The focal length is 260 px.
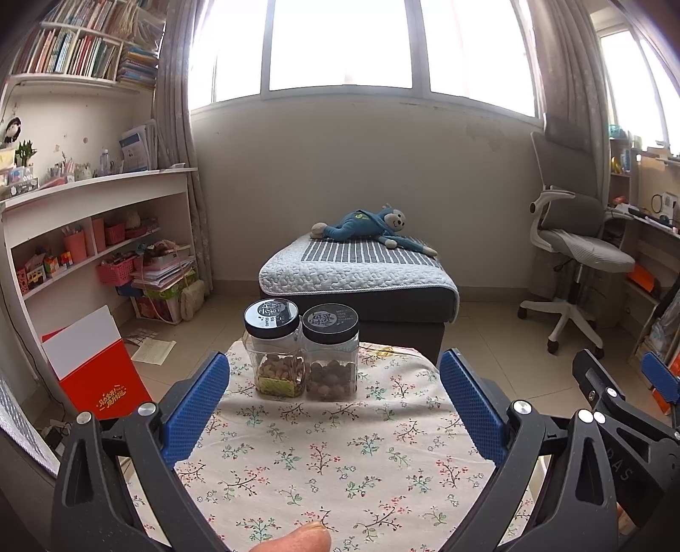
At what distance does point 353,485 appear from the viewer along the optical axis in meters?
0.285

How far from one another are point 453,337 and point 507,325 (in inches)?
13.45

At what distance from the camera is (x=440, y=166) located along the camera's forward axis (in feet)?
3.607

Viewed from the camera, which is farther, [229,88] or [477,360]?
[229,88]

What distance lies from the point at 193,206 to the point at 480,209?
1.481 meters

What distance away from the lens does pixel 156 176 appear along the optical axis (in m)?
0.846

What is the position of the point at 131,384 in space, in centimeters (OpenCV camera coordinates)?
(-60.8, 31.0, 56.1)

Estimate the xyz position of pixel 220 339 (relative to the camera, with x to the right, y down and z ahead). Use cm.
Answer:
(-49.6, 25.2, 104.9)

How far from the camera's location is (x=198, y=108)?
3.464ft

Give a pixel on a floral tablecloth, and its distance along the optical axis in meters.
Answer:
[332, 459], 0.328 meters

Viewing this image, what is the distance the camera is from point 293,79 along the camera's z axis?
3.319 ft

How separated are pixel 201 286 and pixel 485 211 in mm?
1527

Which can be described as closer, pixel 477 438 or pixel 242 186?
pixel 477 438

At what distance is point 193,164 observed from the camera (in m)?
1.087

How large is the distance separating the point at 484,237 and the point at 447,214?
252mm

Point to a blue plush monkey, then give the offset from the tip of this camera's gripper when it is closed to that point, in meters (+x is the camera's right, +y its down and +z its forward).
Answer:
(366,225), offset (0.117, -0.241, 0.828)

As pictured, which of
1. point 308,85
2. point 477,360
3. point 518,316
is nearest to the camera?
point 477,360

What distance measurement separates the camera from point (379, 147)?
3.600 feet

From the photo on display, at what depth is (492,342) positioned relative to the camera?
98.4cm

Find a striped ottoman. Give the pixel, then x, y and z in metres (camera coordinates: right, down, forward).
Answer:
(361, 276), at (0.072, -0.012, 0.698)
